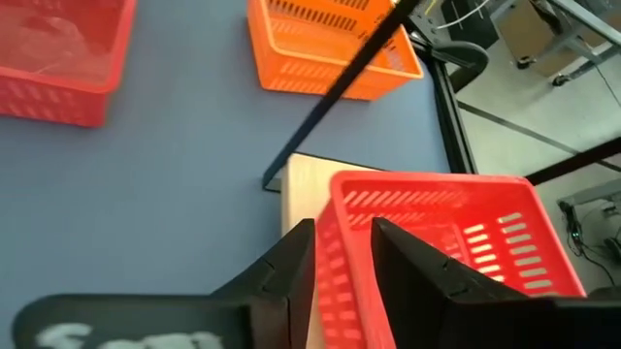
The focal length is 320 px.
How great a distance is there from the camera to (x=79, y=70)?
0.206 meters

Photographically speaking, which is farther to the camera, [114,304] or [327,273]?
[327,273]

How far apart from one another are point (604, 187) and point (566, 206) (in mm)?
287

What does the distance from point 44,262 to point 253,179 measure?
0.417ft

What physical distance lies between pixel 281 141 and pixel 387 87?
4.90 inches

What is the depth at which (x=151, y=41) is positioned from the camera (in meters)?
0.245

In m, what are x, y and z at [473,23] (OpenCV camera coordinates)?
(1.251, -1.185, 2.426)

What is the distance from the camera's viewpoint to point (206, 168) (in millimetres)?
221

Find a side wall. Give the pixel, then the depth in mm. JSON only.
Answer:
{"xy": [339, 241], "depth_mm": 139}

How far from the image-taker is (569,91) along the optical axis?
3358 millimetres

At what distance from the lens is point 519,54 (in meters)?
2.941

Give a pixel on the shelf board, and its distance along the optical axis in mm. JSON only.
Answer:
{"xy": [306, 189], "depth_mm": 198}

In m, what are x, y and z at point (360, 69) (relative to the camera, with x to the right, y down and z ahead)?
(0.020, -0.045, 0.134)

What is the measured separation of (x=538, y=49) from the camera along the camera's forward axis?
9.291 ft

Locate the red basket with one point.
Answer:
(438,241)

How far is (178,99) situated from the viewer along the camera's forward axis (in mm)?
234

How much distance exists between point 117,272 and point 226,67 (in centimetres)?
17.8

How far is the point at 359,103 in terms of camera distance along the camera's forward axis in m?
0.329

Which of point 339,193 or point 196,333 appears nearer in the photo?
point 196,333

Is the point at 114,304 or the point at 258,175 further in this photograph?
the point at 258,175
